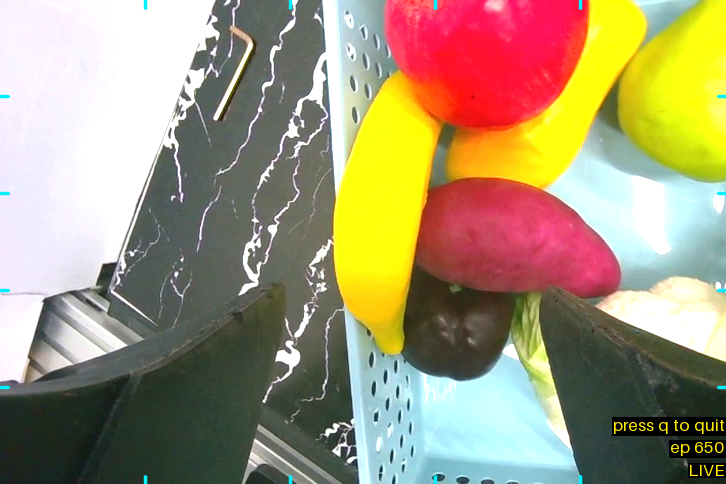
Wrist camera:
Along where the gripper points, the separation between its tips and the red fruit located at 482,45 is 6.3 centimeters.
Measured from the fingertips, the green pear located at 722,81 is 14.5 centimeters away.
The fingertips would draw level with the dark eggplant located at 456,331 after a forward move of 2.4 centimeters.
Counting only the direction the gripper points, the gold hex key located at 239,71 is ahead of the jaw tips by 20.0 centimeters.
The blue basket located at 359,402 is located 8.4 centimeters from the end effector's fingertips.
